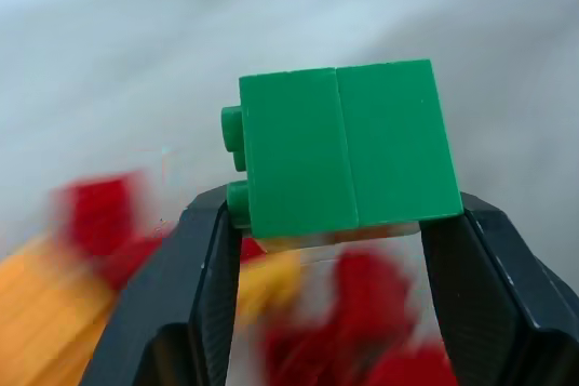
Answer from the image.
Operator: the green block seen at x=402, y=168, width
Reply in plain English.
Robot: The real width of the green block seen at x=402, y=168 is roughly 2.0 cm.
